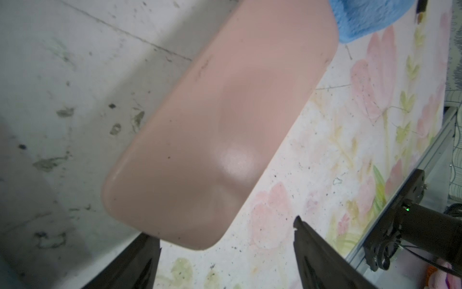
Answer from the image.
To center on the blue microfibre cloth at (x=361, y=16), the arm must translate right.
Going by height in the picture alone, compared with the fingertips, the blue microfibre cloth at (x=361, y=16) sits higher.
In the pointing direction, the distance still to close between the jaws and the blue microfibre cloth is 3.2 inches.
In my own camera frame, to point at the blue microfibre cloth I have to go up.
